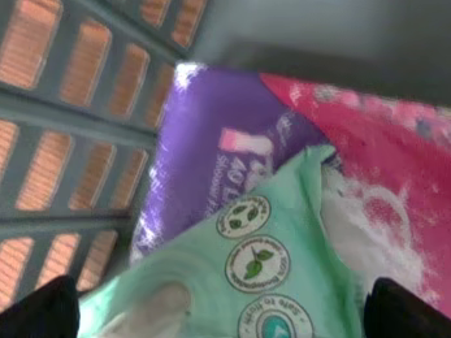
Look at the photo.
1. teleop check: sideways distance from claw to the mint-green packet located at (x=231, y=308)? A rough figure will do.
right by 4 millimeters
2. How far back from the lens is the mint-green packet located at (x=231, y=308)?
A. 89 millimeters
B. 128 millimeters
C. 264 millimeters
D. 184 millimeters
A
